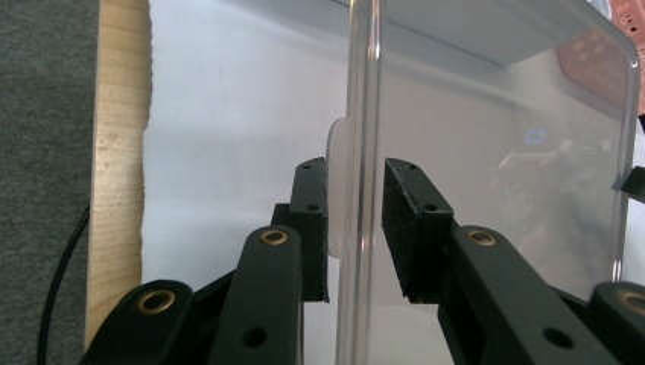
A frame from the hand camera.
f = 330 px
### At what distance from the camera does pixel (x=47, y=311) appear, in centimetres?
59.0

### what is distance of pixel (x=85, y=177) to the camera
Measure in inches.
26.4

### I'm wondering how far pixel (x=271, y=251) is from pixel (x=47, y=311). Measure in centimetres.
74.4

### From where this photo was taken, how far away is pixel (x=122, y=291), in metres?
0.121

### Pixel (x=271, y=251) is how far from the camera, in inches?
2.7

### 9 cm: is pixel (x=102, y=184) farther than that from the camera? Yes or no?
yes

